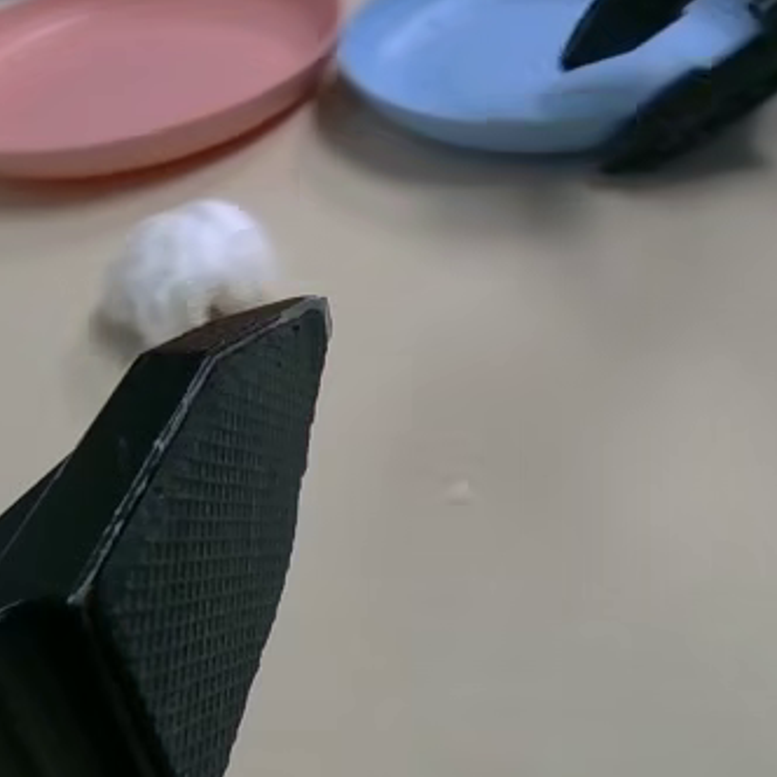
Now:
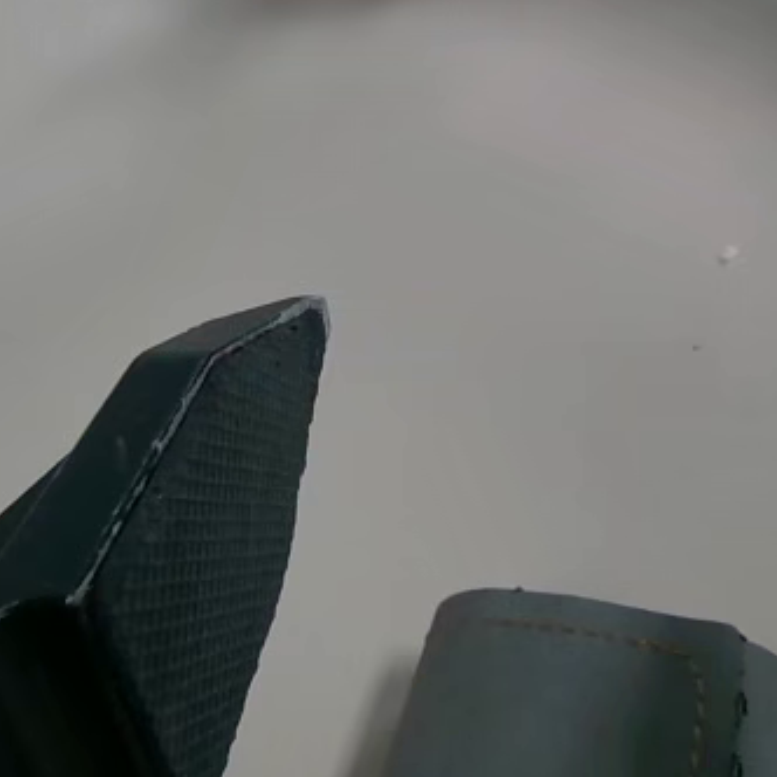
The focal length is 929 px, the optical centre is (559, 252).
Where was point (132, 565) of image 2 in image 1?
on the gripper
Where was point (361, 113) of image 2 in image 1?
[71, 365]
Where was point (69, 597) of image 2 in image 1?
on the gripper
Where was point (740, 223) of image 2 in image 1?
[464, 443]
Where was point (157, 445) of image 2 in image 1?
on the gripper
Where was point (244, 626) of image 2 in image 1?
on the gripper
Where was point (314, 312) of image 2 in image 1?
on the gripper
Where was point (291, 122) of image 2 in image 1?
out of view
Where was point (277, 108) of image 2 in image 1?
out of view
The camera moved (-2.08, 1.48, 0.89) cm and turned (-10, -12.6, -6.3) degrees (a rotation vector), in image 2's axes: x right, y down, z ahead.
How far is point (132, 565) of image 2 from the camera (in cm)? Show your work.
Same point in image 1: it moves with the camera, so can't triangulate
Depth by eye ~ 6.1 cm
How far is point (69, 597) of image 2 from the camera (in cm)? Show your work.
Same point in image 1: it moves with the camera, so can't triangulate
Depth by eye ~ 5.6 cm
